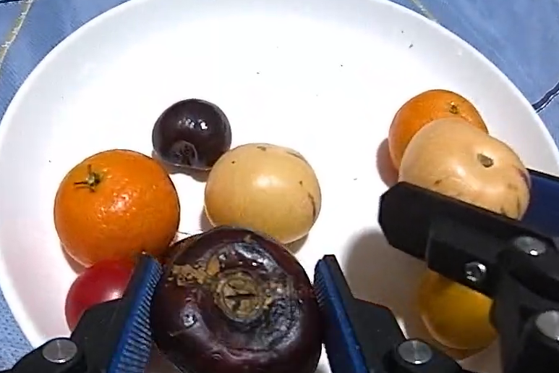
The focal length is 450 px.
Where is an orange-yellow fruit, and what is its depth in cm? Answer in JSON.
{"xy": [116, 205], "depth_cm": 14.1}
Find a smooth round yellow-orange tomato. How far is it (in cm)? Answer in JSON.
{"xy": [457, 316], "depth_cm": 12.9}
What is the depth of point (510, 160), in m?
0.112
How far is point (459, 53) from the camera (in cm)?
23.2
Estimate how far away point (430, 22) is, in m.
0.242
